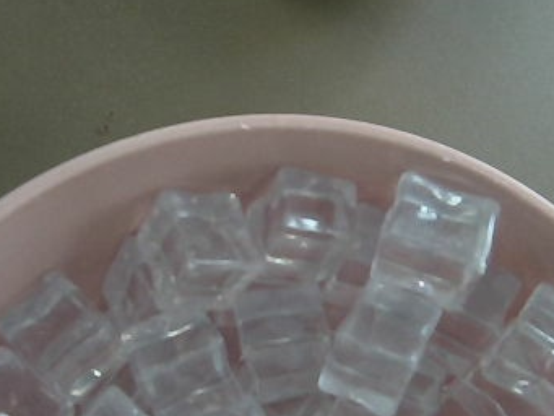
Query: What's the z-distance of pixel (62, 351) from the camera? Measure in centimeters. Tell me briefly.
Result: In this image, the depth of pixel (62, 351) is roughly 18 cm.
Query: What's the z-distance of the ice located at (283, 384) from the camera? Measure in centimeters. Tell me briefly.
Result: In this image, the depth of the ice located at (283, 384) is roughly 19 cm.
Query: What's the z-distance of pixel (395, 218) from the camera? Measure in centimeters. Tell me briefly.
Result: In this image, the depth of pixel (395, 218) is roughly 18 cm.
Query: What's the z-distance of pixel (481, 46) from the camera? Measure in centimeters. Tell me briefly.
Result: In this image, the depth of pixel (481, 46) is roughly 30 cm.
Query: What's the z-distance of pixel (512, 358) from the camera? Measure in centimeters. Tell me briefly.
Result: In this image, the depth of pixel (512, 358) is roughly 17 cm.
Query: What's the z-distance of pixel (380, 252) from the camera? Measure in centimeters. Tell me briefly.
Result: In this image, the depth of pixel (380, 252) is roughly 18 cm.
